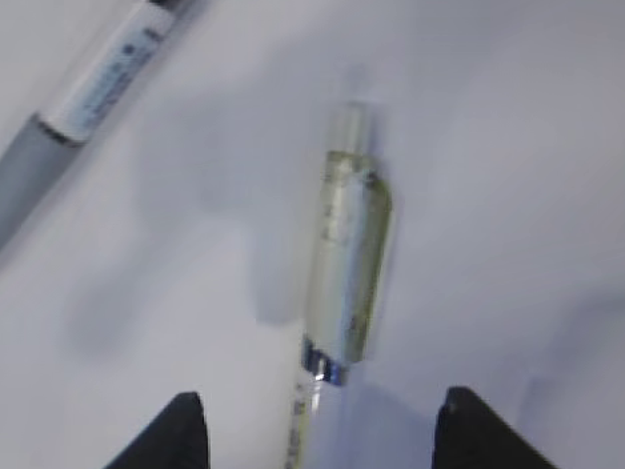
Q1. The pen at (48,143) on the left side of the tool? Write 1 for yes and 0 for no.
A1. 1

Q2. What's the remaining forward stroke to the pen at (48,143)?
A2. 4.5 centimetres

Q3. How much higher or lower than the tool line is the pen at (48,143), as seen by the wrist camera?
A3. up: 3.9 centimetres

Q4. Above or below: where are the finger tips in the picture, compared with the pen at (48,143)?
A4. below

